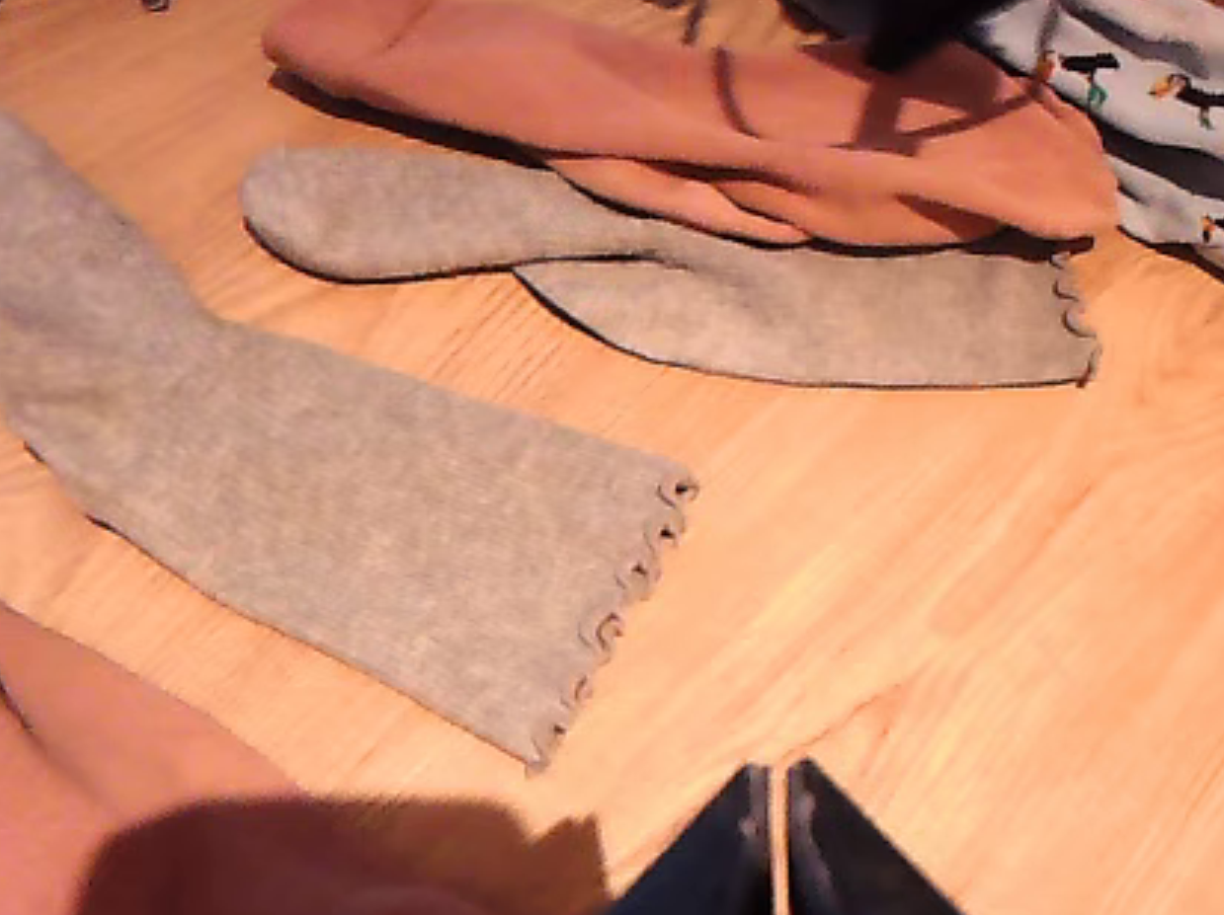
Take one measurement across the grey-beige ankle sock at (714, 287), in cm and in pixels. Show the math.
Actual size ≈ 24.0 cm
Opposite edges: (244, 205), (1094, 353)
Size in pixels = √((1094 - 244)² + (353 - 205)²) = 863 px
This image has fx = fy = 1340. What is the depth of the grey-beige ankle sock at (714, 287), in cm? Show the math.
Depth = focal length · actual size / size in pixels = 1340 · 24.0 / 863 = 37.3 cm
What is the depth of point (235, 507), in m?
0.326
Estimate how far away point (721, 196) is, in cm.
38.2
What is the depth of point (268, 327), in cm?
36.4
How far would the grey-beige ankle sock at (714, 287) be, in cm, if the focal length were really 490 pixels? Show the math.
Depth = focal length · actual size / size in pixels = 490 · 24.0 / 863 = 13.6 cm
